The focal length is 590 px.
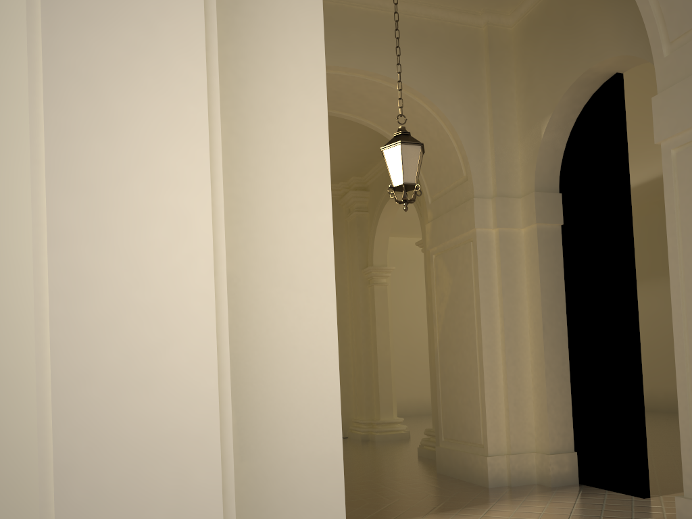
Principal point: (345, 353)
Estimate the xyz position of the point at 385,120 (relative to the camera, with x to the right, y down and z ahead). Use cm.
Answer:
(60, -354, 897)

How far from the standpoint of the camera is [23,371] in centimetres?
355

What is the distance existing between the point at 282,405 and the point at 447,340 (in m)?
6.74

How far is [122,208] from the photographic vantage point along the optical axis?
2080 mm

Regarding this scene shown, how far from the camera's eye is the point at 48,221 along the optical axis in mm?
2000

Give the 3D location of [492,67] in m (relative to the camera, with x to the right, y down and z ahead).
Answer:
(2.06, -4.03, 8.33)

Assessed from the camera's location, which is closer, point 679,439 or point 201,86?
point 201,86

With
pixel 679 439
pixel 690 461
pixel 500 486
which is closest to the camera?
pixel 690 461

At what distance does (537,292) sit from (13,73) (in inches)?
257

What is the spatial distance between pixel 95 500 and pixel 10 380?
1.94 metres

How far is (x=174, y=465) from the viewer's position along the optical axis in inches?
82.5

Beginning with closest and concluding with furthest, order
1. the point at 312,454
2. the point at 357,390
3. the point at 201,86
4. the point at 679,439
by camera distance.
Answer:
the point at 201,86
the point at 312,454
the point at 679,439
the point at 357,390

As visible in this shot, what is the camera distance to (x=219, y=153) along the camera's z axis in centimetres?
224

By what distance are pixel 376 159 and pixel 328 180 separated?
1164 centimetres

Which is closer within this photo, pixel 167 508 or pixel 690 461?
pixel 167 508

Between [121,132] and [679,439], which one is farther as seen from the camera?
[679,439]

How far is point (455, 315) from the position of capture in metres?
8.83

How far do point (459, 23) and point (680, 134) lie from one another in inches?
172

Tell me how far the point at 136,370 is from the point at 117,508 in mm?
476

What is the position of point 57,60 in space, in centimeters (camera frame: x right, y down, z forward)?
(-99, -101, 203)

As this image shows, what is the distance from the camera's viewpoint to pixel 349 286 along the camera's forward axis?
15.5m

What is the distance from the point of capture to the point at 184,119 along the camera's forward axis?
2165mm

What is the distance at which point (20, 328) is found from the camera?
140 inches
